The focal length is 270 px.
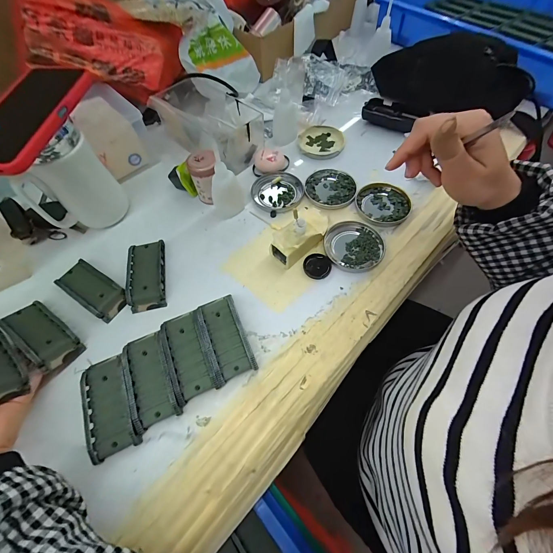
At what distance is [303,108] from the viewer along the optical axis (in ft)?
1.691

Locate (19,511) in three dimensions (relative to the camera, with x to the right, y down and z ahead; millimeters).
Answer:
(-178, 162, 186)

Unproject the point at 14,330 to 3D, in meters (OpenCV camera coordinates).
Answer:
(-0.289, 0.060, 0.296)

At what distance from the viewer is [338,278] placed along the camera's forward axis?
345 mm

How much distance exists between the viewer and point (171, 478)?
25.0 centimetres

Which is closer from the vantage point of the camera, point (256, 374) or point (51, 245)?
point (256, 374)

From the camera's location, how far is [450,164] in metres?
0.232

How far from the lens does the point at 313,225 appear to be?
0.349 m

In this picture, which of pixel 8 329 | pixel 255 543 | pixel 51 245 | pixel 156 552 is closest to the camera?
pixel 156 552

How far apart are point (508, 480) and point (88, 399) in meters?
0.340

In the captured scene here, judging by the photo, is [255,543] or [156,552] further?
[255,543]

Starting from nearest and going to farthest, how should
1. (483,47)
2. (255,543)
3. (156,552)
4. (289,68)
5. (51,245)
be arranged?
(156,552) → (255,543) → (51,245) → (483,47) → (289,68)

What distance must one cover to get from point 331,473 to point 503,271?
41.4cm

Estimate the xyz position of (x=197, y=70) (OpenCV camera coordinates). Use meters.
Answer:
(-0.134, -0.349, 0.456)

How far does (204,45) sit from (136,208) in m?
0.304

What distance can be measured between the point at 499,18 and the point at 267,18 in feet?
1.930

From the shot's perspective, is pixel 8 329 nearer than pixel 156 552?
No

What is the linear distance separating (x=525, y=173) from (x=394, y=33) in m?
0.577

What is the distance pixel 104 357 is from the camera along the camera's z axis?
309 millimetres

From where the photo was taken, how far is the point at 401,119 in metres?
0.484

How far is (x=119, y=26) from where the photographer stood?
412mm

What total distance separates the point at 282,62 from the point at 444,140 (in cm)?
50.9

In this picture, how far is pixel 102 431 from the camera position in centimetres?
26.3
